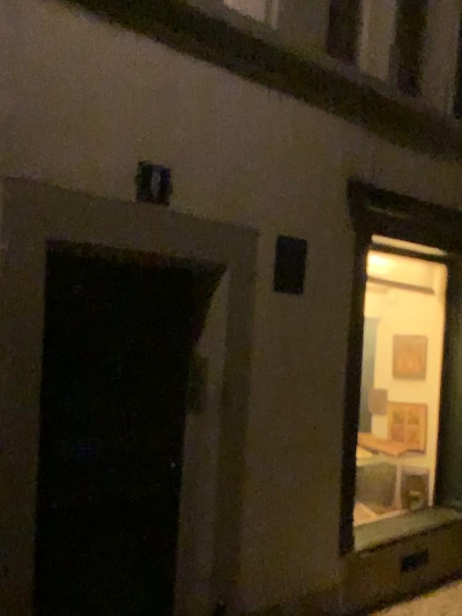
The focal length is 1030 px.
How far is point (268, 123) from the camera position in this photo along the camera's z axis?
4936 millimetres

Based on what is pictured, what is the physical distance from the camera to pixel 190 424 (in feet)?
15.9

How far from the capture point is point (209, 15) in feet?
14.9

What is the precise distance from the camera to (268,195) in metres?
4.95

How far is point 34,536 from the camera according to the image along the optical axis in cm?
411

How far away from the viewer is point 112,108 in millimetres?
4132

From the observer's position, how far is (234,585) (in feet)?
16.2
